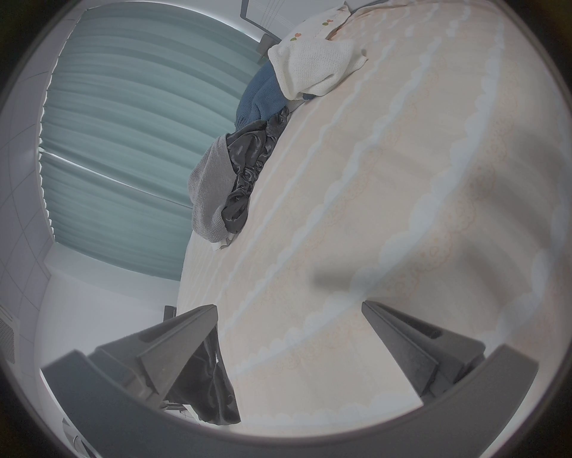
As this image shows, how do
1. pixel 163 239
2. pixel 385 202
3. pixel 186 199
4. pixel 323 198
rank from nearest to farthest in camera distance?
pixel 385 202
pixel 323 198
pixel 186 199
pixel 163 239

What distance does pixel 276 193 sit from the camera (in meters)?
0.226

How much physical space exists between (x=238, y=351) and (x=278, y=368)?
0.098 meters

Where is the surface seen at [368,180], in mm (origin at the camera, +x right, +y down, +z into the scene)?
(66, -39, 111)

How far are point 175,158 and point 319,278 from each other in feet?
5.460

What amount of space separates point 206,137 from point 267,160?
1.289 m

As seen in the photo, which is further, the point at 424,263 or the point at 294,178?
the point at 294,178

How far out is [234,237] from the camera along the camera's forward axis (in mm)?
316

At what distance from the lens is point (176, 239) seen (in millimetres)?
1780

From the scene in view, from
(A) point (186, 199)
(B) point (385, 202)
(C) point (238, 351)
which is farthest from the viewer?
(A) point (186, 199)

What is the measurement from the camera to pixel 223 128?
1171 millimetres

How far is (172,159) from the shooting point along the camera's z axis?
118.4 cm

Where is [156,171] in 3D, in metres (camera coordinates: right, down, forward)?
(-1.272, -0.563, 1.187)

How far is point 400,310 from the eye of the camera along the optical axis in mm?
69

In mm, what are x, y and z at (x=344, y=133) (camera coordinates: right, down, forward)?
(63, -103, 145)

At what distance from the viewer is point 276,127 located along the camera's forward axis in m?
0.287

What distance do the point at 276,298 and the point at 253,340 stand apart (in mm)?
72

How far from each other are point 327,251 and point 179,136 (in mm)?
1602

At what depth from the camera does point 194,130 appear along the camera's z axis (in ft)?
3.591

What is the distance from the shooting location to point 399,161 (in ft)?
0.303

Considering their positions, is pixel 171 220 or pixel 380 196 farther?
pixel 171 220

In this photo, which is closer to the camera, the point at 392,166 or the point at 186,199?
the point at 392,166

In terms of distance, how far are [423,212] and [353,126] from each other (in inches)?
4.63
